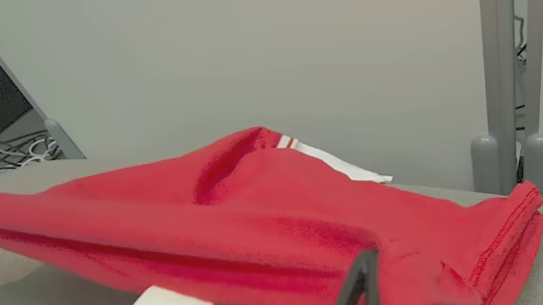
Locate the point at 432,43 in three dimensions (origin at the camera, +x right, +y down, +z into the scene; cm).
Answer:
(19.4, -13.4, 55.2)

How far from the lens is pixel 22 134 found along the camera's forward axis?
1808 mm

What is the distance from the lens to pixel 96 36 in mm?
896

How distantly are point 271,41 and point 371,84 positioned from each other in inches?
6.15

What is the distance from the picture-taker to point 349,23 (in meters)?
0.60

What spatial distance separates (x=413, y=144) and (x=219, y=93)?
1.107 feet

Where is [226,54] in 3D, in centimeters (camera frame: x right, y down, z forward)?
(-6.4, -14.8, 75.6)

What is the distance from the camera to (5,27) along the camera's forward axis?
1.03 m

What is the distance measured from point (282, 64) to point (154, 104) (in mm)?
330

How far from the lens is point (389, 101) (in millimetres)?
643

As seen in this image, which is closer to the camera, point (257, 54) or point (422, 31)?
point (422, 31)

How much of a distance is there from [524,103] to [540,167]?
101 millimetres

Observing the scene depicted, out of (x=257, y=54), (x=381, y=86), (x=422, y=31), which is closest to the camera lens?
(x=422, y=31)

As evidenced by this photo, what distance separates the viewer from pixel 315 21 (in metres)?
0.63

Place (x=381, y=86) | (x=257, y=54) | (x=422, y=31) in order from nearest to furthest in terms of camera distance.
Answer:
(x=422, y=31) → (x=381, y=86) → (x=257, y=54)

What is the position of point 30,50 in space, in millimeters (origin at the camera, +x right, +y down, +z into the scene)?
(-456, -195, 1040)

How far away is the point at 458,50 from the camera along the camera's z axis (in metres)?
0.54

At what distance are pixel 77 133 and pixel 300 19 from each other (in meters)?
0.72

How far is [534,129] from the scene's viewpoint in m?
0.56

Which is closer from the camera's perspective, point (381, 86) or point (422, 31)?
point (422, 31)

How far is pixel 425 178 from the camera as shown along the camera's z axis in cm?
69.6

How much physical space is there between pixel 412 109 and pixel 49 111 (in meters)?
0.85
